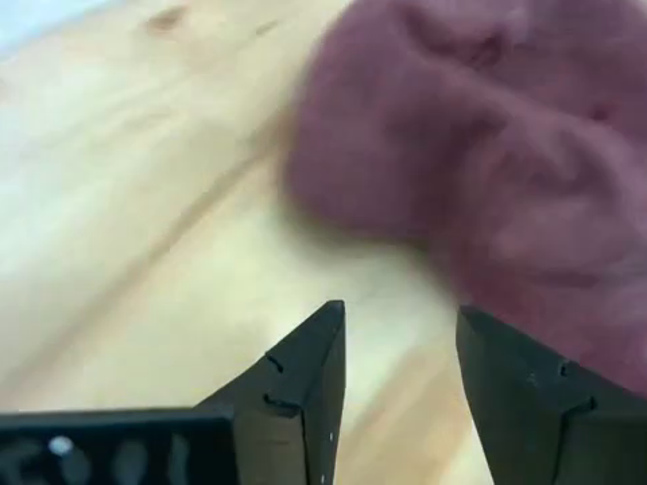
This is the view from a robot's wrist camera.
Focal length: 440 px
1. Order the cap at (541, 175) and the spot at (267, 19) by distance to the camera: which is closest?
The cap at (541, 175).
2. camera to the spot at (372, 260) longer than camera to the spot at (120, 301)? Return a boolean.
True
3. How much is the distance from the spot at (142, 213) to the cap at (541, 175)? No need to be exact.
Roughly 166 mm.
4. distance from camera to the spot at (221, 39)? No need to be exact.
Roughly 225 mm.
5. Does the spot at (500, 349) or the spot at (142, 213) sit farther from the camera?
The spot at (142, 213).
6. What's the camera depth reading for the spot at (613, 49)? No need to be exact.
Roughly 198 mm.
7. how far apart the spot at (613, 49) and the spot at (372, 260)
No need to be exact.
Roughly 157 mm.
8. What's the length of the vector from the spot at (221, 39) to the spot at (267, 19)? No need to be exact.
Roughly 30 mm.
